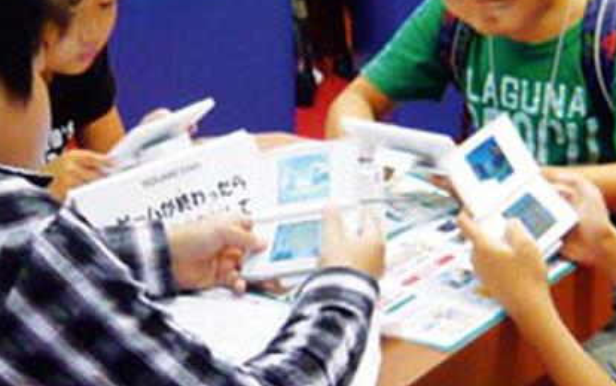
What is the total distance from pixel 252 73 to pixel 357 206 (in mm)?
1959

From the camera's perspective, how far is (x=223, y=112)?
10.9 feet

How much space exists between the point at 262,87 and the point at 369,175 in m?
1.85

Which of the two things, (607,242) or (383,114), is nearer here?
(607,242)

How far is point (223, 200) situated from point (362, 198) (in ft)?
0.49

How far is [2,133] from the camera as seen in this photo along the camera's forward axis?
3.41 ft

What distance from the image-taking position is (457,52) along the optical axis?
180cm

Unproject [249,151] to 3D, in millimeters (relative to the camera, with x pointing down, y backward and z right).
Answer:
(-45, -1413, -64)

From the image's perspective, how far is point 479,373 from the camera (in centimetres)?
125

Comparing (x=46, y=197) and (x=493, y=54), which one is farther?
(x=493, y=54)

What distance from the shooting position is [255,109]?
332 centimetres

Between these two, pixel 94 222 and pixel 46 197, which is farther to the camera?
pixel 94 222

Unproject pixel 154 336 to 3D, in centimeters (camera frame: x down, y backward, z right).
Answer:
(11, -97, -12)

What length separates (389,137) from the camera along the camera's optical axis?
153 cm

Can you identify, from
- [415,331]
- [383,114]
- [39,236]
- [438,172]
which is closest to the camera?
[39,236]

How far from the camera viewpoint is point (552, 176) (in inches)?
57.2

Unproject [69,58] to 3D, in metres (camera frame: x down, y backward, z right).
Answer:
(-0.17, -1.63, -0.30)

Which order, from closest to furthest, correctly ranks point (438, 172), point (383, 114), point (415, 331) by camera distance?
point (415, 331) < point (438, 172) < point (383, 114)

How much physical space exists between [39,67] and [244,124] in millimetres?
2280

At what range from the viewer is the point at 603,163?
169cm

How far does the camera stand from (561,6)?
1.65 metres

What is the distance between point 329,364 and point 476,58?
2.59ft

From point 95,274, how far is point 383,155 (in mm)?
687
